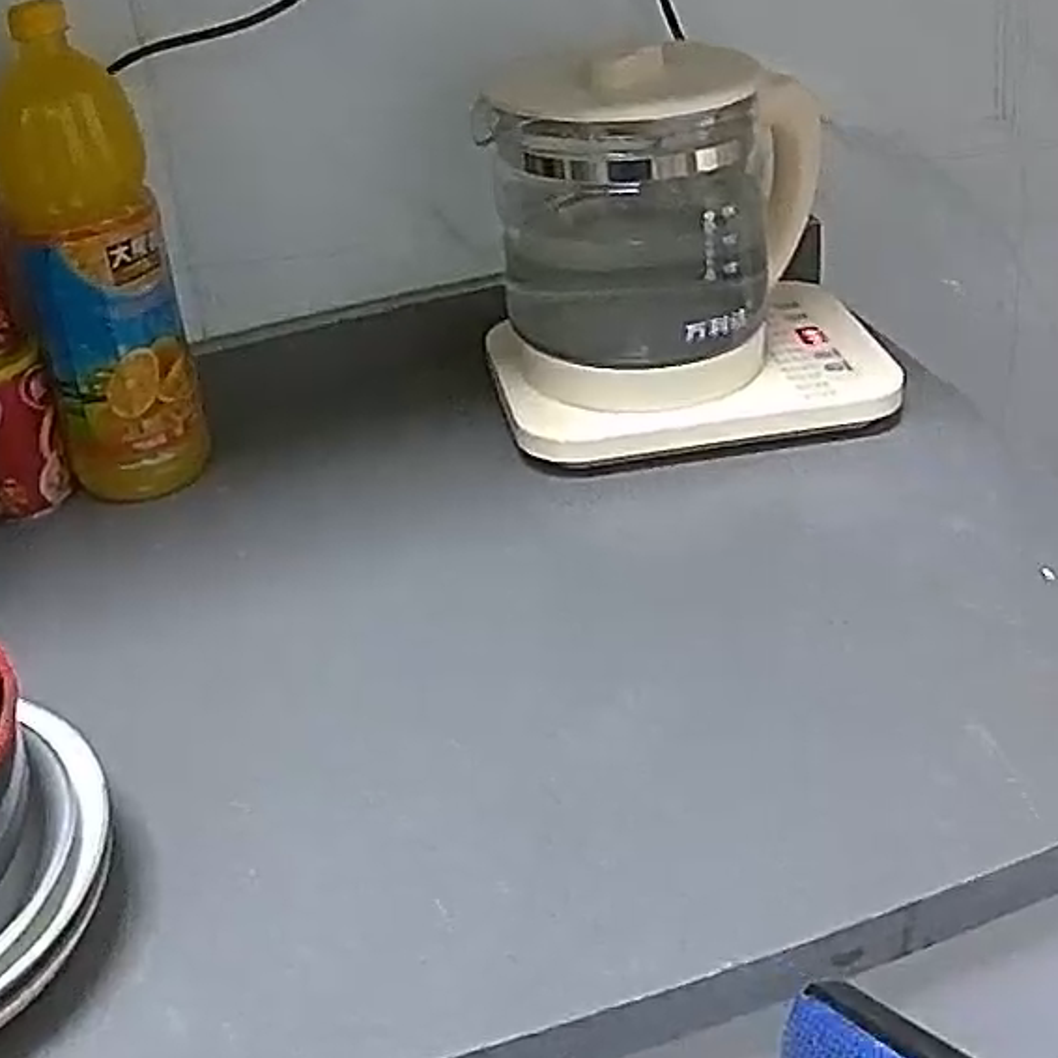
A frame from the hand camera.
* **the orange juice bottle at (66, 148) - width:** 2.9 inches
* **depth reading for the orange juice bottle at (66, 148):** 25.6 inches
* **the red can at (4, 417) camera distance:** 29.2 inches
